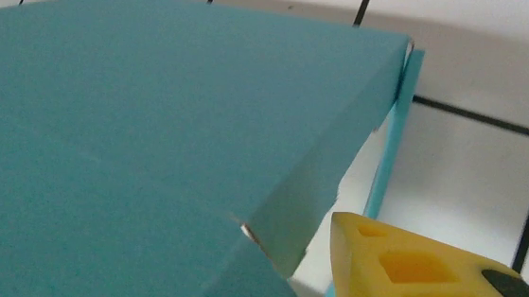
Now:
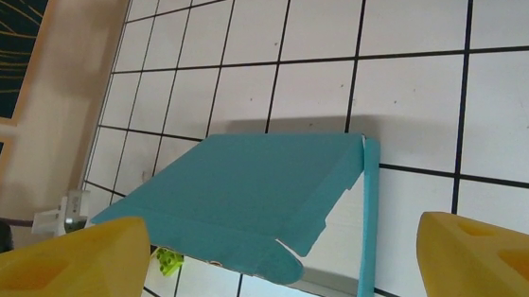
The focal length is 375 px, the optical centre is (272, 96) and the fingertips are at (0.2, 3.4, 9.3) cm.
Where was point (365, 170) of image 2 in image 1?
[398, 103]
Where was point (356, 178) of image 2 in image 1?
[385, 113]
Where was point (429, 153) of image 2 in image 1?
[509, 92]
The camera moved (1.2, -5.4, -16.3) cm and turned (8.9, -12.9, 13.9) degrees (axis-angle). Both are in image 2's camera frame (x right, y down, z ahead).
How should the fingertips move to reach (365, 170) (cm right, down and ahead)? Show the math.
Same point in image 1: (398, 103)
Lens distortion: small
Without the rotation = (398, 103) rotated by (-8.9, 12.9, -13.9) degrees = (508, 120)
Disparity in x = 508 - 365 = 143 px
Pixels from centre = 508 - 272 = 236 px
Depth = (focal length * move right - pixels from centre * move ahead) / disparity = (375 * 1.2 - 236 * (-16.3)) / 143 = (450 - (-3846.8)) / 143 = 4296.8 / 143 = 30.0 cm
Right of the camera = (x - centre x) * depth / focal length = (365 - 272) * 30.0 / 375 = 7.4 cm
Down from the camera = (y - centre y) * depth / focal length = (170 - 96) * 30.0 / 375 = 5.9 cm
Offset = (right, down, depth) - fingertips = (7.4, 5.9, 30.0) - (0.2, 3.4, 9.3) = (7.2, 2.5, 20.7) cm
Between the fingers? no
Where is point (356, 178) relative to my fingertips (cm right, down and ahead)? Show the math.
Same point in image 1: (385, 113)
Lens distortion: small
Without the rotation = (385, 113) rotated by (-8.9, 12.9, -13.9) degrees = (496, 134)
Disparity in x = 496 - 356 = 140 px
Pixels from centre = 496 - 272 = 224 px
Depth = (focal length * move right - pixels from centre * move ahead) / disparity = (375 * 1.2 - 224 * (-16.3)) / 140 = (450 - (-3651.2)) / 140 = 4101.2 / 140 = 29.3 cm
Right of the camera = (x - centre x) * depth / focal length = (356 - 272) * 29.3 / 375 = 6.6 cm
Down from the camera = (y - centre y) * depth / focal length = (178 - 96) * 29.3 / 375 = 6.4 cm
Offset = (right, down, depth) - fingertips = (6.6, 6.4, 29.3) - (0.2, 3.4, 9.3) = (6.4, 3.0, 20.0) cm
Between the fingers? no
